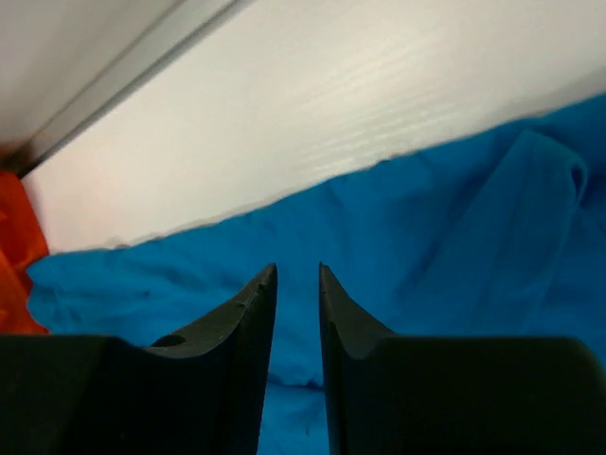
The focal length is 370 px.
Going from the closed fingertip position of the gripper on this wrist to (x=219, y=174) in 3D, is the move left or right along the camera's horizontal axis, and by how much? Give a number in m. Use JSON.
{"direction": "left", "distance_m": 0.055}

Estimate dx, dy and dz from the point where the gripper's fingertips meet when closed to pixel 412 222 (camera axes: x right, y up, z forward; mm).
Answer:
(52, 20, 23)

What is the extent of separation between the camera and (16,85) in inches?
11.44

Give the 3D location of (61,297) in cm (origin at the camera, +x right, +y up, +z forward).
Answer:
(-28.1, -8.1, 41.2)

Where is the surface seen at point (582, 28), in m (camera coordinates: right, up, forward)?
(0.095, 0.068, 0.128)

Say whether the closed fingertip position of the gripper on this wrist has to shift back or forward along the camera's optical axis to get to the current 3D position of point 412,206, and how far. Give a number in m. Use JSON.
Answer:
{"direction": "forward", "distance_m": 0.021}

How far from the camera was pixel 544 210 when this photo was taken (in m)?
0.138

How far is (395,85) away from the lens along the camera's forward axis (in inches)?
6.65

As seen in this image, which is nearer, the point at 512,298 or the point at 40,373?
the point at 40,373

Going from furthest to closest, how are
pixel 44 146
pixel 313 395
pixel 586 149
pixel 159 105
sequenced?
pixel 44 146
pixel 159 105
pixel 313 395
pixel 586 149

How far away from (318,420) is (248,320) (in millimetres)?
173

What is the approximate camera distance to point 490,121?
0.151 metres

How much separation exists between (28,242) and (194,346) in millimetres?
480

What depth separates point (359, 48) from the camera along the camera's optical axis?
0.571ft

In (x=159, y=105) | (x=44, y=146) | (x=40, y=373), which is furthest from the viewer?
(x=44, y=146)

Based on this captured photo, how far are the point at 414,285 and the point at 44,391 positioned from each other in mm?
164

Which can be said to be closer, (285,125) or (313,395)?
(285,125)

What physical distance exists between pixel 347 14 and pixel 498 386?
181mm

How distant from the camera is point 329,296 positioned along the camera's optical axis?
0.108 m

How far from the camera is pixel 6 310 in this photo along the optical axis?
1.409 feet

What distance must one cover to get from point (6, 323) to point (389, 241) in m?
0.478

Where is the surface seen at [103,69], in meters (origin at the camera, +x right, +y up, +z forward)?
(-0.167, 0.124, 0.295)

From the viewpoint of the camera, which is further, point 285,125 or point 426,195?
point 285,125

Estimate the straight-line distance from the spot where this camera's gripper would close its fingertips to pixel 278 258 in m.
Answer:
0.080

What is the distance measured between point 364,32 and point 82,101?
273 millimetres

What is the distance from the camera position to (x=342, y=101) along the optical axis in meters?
0.185

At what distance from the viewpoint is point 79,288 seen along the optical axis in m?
0.393
